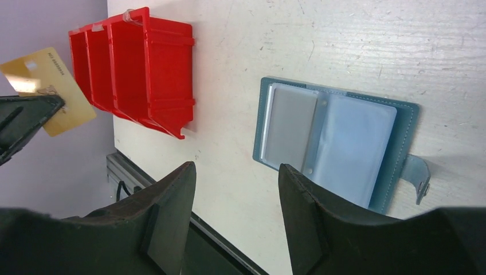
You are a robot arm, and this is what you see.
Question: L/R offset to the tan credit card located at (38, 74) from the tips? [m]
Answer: 0.215 to the left

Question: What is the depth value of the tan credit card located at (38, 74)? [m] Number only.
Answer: 0.264

